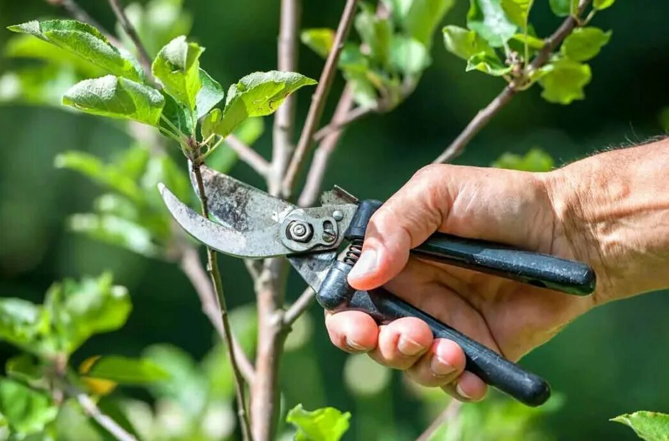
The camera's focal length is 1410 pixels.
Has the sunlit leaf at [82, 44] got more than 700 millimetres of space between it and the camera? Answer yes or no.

no

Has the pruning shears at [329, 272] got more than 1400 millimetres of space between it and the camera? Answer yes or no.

no

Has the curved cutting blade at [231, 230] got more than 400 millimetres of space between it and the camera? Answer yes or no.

yes

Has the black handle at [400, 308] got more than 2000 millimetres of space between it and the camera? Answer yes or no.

no

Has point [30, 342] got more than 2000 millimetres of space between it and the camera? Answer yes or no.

no

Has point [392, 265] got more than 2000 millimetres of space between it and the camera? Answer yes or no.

no

